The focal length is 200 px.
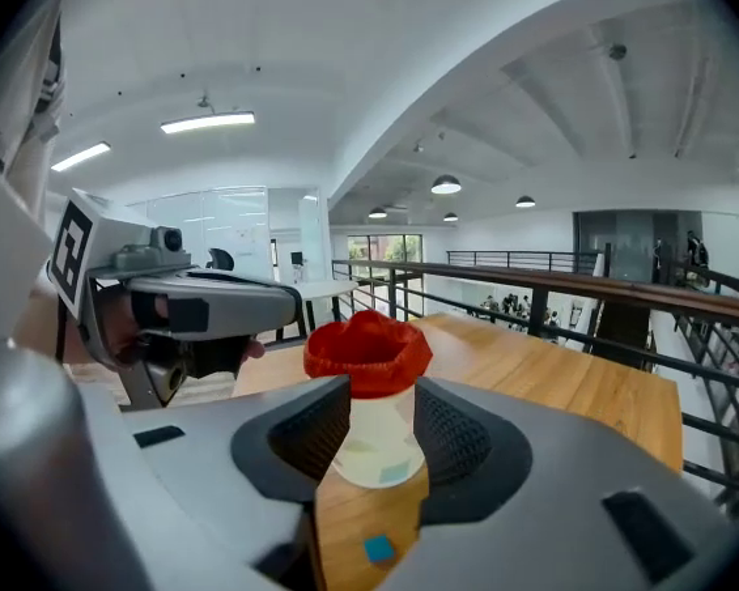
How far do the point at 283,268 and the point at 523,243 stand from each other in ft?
25.55

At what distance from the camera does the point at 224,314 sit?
10.1 cm

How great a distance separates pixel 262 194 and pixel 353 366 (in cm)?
383.8

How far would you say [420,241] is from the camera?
7.83 meters

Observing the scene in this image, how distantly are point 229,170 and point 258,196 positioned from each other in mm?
720

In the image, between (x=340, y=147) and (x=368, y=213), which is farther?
(x=368, y=213)

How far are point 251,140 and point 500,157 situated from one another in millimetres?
5468

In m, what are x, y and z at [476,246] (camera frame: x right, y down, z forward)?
(4.026, -1.828, 6.714)

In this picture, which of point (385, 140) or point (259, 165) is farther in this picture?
point (259, 165)

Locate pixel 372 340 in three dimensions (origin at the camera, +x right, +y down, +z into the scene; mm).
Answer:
(4, 81, 352)

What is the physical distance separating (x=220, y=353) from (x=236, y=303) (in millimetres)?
53

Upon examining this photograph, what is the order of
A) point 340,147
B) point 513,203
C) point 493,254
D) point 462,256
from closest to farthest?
point 340,147, point 513,203, point 493,254, point 462,256

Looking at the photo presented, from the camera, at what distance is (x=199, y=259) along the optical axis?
279.4cm

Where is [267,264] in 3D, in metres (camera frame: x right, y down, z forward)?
(-1.795, -0.524, 3.270)

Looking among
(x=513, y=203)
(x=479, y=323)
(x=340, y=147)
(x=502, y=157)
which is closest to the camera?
(x=479, y=323)

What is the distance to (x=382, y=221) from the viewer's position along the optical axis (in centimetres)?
687.2

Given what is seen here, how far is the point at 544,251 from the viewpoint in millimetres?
4572

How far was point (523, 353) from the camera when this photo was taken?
540 mm

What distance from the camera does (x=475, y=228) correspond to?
21.660 feet

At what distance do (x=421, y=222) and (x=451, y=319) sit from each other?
268.81 inches

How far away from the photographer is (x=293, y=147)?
2.92 m

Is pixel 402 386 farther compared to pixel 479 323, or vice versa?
pixel 479 323

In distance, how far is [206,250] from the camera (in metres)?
2.81
